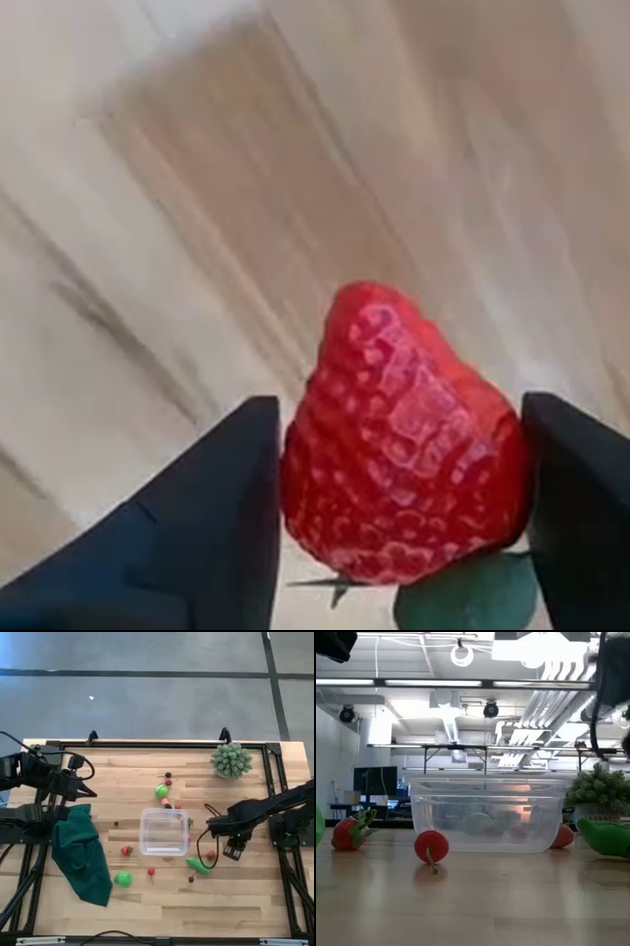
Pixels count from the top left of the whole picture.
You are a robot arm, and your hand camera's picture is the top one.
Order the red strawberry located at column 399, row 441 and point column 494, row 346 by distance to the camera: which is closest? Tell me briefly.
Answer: The red strawberry located at column 399, row 441, I think.
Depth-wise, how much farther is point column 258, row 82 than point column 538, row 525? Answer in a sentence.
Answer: My estimate is 1.0 inches.
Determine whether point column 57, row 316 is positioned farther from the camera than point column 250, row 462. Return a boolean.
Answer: true
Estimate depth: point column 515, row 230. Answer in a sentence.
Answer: The camera is 5.1 inches from point column 515, row 230.
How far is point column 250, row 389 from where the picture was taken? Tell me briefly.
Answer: Roughly 5.9 inches from the viewpoint.
